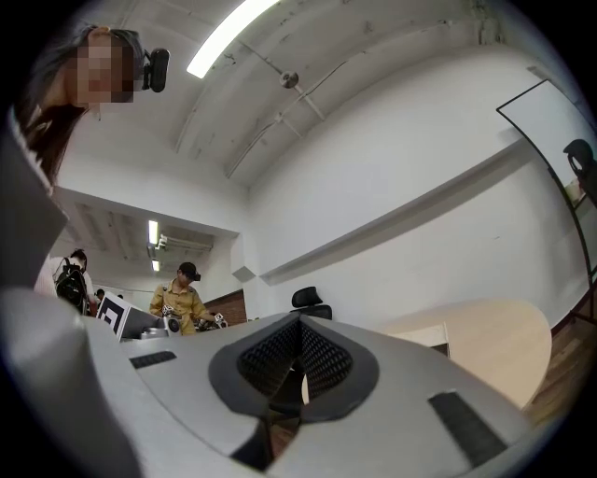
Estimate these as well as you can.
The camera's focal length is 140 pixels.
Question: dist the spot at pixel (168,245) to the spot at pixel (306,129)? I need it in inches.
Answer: 171.6 inches

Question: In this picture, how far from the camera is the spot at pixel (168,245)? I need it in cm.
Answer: 311.0 centimeters

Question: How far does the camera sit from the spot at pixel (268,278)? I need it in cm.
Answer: 179.2 centimeters

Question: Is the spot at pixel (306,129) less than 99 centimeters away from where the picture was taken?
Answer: no

